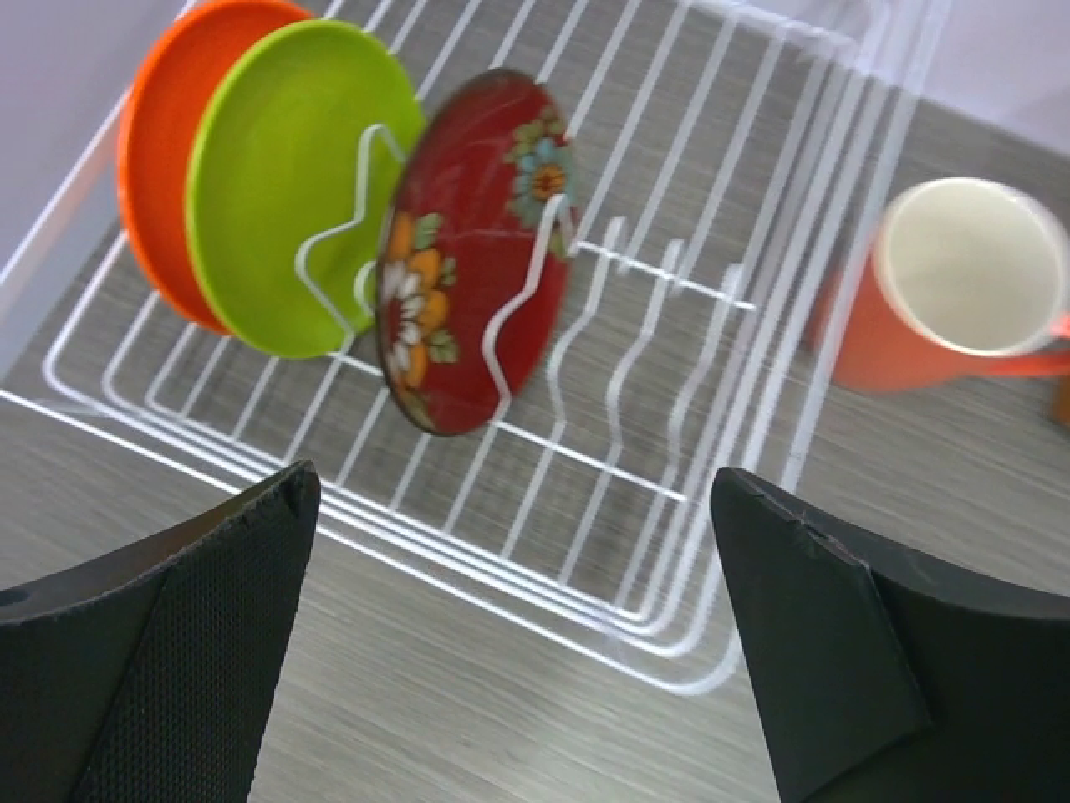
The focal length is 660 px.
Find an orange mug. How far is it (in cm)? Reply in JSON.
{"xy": [963, 288], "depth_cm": 32.0}
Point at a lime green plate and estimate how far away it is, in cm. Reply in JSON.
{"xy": [273, 159], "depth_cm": 27.1}
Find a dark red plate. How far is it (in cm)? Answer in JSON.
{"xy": [492, 158], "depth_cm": 28.2}
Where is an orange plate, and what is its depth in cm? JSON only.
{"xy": [179, 74], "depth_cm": 24.5}
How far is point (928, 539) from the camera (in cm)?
34.2
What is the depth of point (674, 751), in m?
0.316
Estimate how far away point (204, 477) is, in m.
0.340
